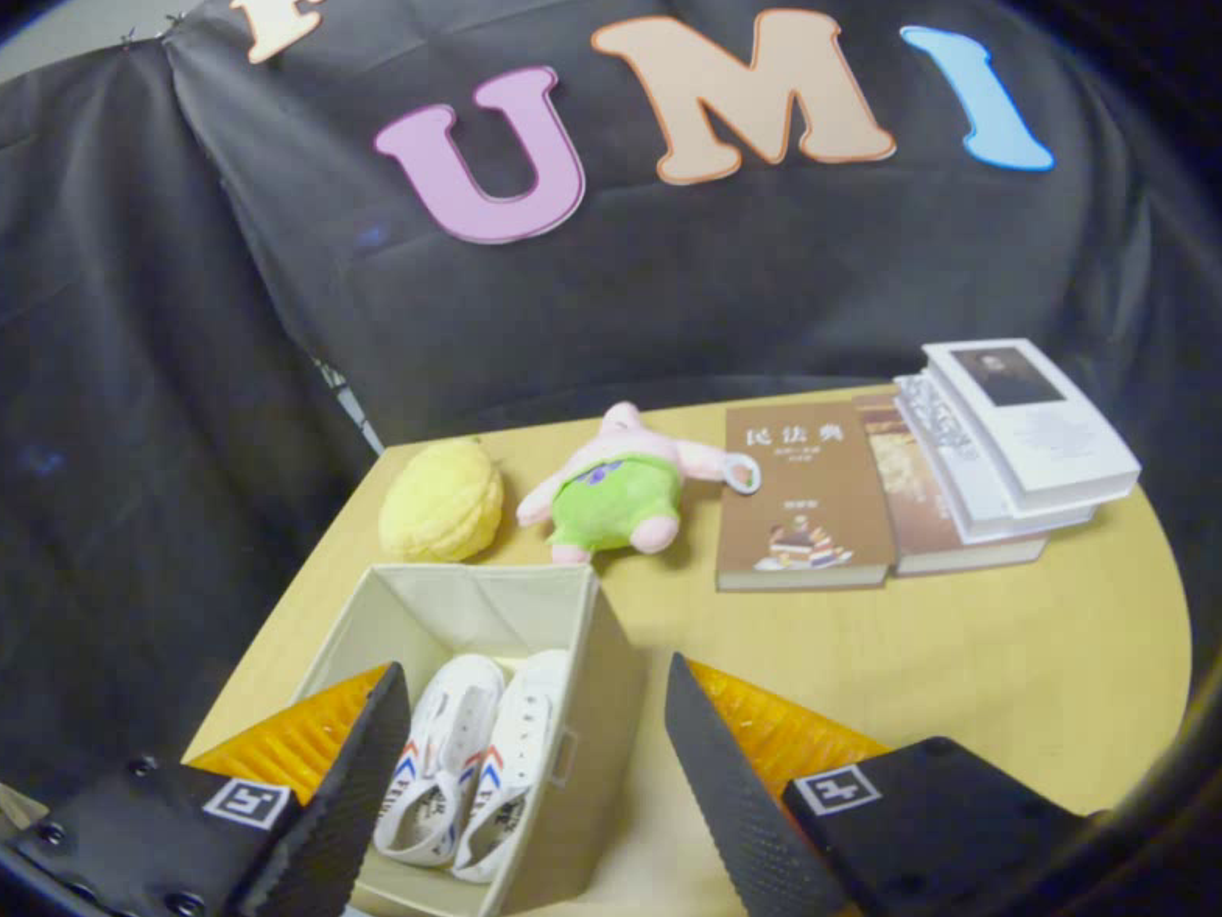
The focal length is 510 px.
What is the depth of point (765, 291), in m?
0.67
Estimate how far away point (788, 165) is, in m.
0.51
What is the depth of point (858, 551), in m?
0.39
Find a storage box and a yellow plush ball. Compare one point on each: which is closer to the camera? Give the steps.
Storage box: pixel (528, 645), depth ≈ 41.4 cm
Yellow plush ball: pixel (441, 505), depth ≈ 57.4 cm
Comparison: 41.4 < 57.4
Closer: storage box
